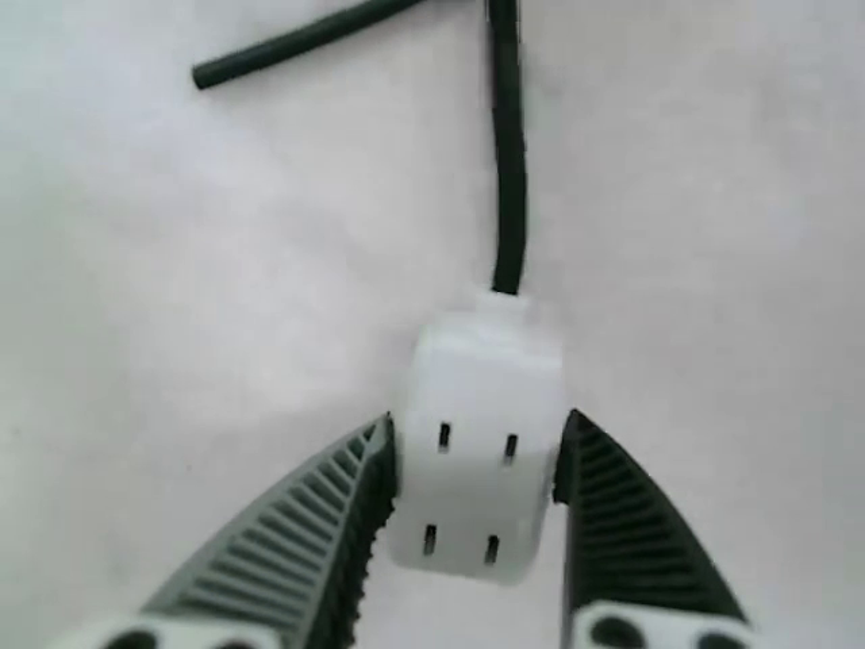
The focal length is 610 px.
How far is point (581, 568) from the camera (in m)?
0.086
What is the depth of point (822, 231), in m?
0.114
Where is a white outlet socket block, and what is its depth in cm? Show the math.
Pixel: (484, 380)
Endpoints: (452, 574), (500, 294)
Size in the image = √((500 - 452)² + (574 - 294)²) = 284 px
Actual size ≈ 5.3 cm
Depth = focal length · actual size / size in the image = 610 · 5.3 / 284 = 11.4 cm
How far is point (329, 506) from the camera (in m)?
0.099
